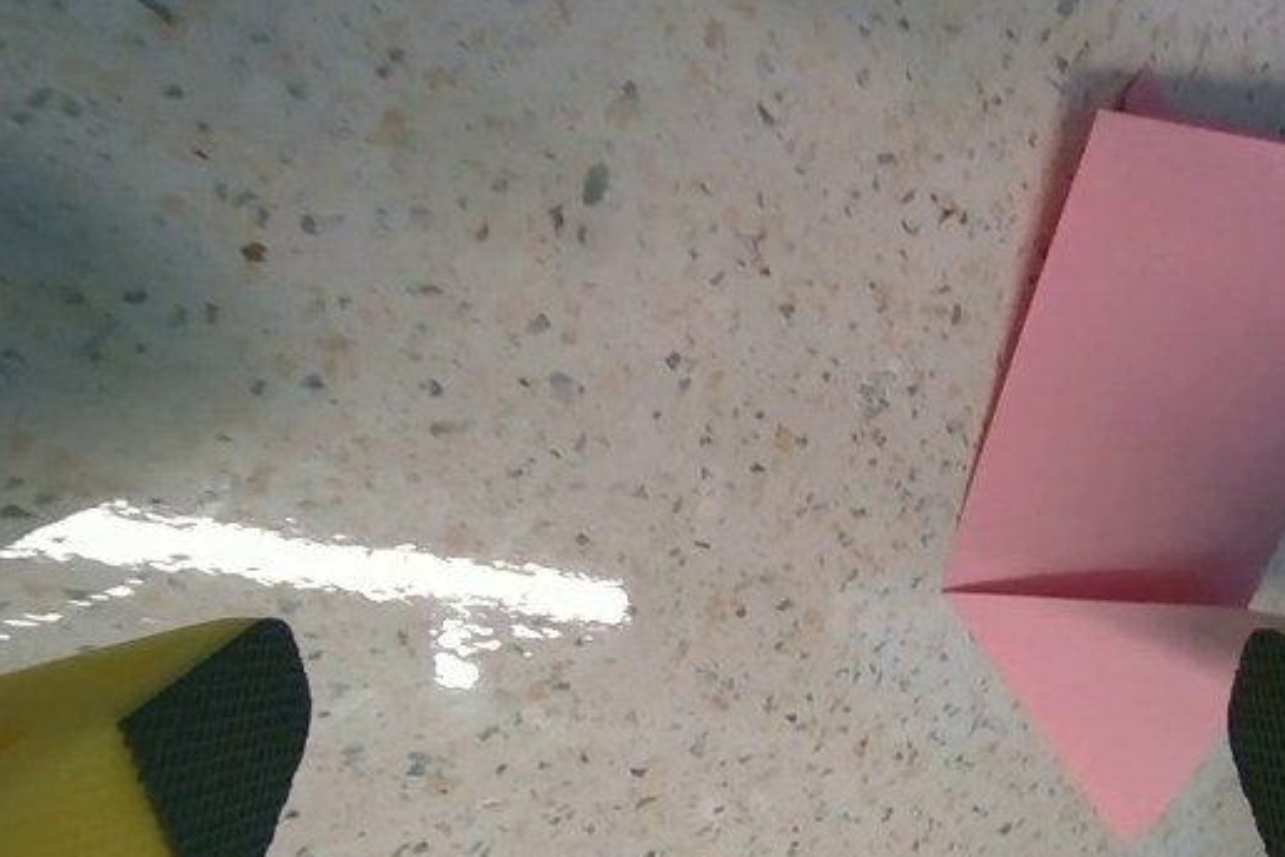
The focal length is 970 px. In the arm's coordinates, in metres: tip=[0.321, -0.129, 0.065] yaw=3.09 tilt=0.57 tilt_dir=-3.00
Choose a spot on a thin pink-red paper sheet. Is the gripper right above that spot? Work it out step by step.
Thin pink-red paper sheet: pixel (1226, 267)
Where the gripper would land: (560, 440)
Gap right in the picture: about 0.133 m
Gap up in the picture: about 0.005 m
Picture right, in the arm's axes = (cos(yaw), sin(yaw)) = (cos(3.09), sin(3.09)) = (-0.999, 0.052)
Picture up, in the arm's axes = (-sin(yaw), cos(yaw)) = (-0.052, -0.999)
Move = gap right * picture right + gap up * picture up = 0.133 * (-0.999, 0.052) + 0.005 * (-0.052, -0.999) = (-0.133, 0.002) m
New position = tip + move = (0.321, -0.129) + (-0.133, 0.002) = (0.188, -0.127) m
Distance to move = sqrt((-0.133)^2 + 0.002^2) = 0.133 m
Lined up (within 0.02 m)? 0.133 >= 0.02, so no
